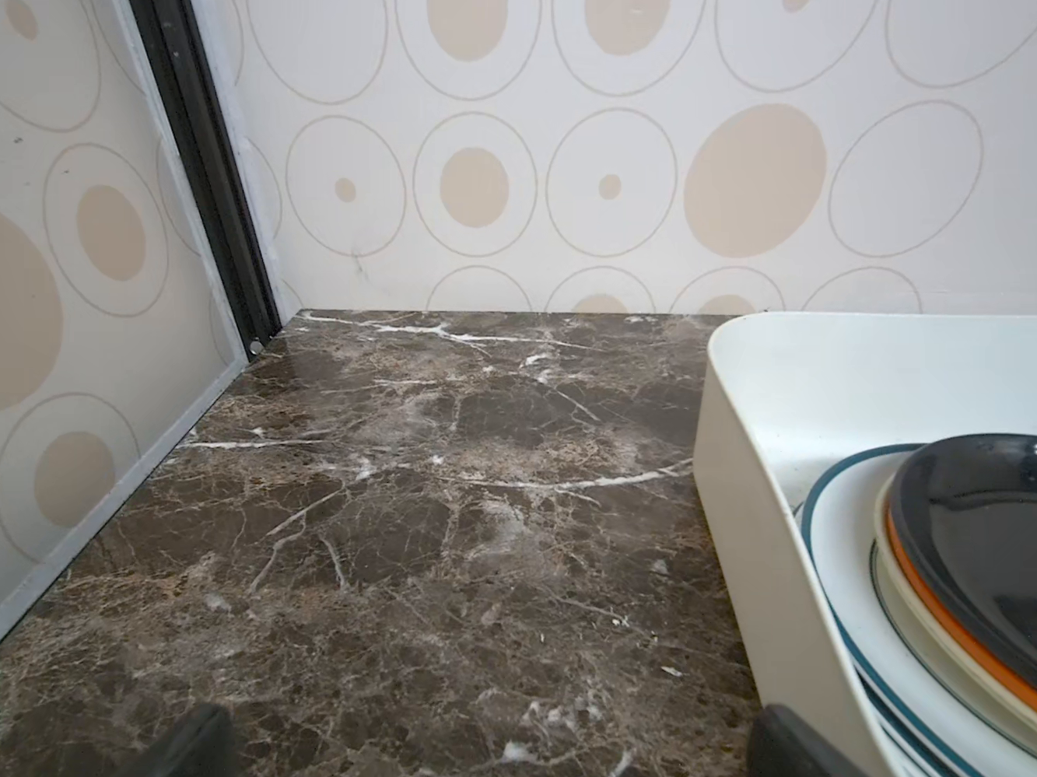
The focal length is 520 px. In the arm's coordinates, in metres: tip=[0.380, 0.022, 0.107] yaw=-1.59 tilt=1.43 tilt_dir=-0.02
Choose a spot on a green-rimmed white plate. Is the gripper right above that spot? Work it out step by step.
Green-rimmed white plate: at (838, 536)
Where the gripper would land: below the image
Error right in the image ≈ 0.144 m
Error up in the image ≈ 0.105 m
Image right, in the arm's axes = (cos(yaw), sin(yaw)) = (cos(-1.59), sin(-1.59)) = (-0.019, -1.000)
Image up, in the arm's axes = (-sin(yaw), cos(yaw)) = (1.000, -0.019)
Move = error right · image right + error up · image up = 0.144 · (-0.019, -1.000) + 0.105 · (1.000, -0.019) = (0.102, -0.146) m
Target = tip + move = (0.380, 0.022) + (0.102, -0.146) = (0.482, -0.124) m
Length of the move = √(0.102² + (-0.146)²) = 0.178 m
Lined up (within 0.02 m)? 0.178 ≥ 0.02, so no
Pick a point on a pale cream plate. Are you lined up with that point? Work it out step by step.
Pale cream plate: at (898, 585)
Where the gripper would land: below the image
Error right in the image ≈ 0.144 m
Error up in the image ≈ 0.072 m
Image right, in the arm's axes = (cos(yaw), sin(yaw)) = (cos(-1.59), sin(-1.59)) = (-0.019, -1.000)
Image up, in the arm's axes = (-sin(yaw), cos(yaw)) = (1.000, -0.019)
Move = error right · image right + error up · image up = 0.144 · (-0.019, -1.000) + 0.072 · (1.000, -0.019) = (0.069, -0.145) m
Target = tip + move = (0.380, 0.022) + (0.069, -0.145) = (0.449, -0.123) m
Length of the move = √(0.069² + (-0.145)²) = 0.161 m
Lined up (within 0.02 m)? 0.161 ≥ 0.02, so no
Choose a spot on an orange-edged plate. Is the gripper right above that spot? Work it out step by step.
Orange-edged plate: at (947, 616)
Where the gripper would land: below the image
Error right in the image ≈ 0.146 m
Error up in the image ≈ 0.056 m
Image right, in the arm's axes = (cos(yaw), sin(yaw)) = (cos(-1.59), sin(-1.59)) = (-0.019, -1.000)
Image up, in the arm's axes = (-sin(yaw), cos(yaw)) = (1.000, -0.019)
Move = error right · image right + error up · image up = 0.146 · (-0.019, -1.000) + 0.056 · (1.000, -0.019) = (0.053, -0.147) m
Target = tip + move = (0.380, 0.022) + (0.053, -0.147) = (0.433, -0.125) m
Length of the move = √(0.053² + (-0.147)²) = 0.156 m
Lined up (within 0.02 m)? 0.156 ≥ 0.02, so no
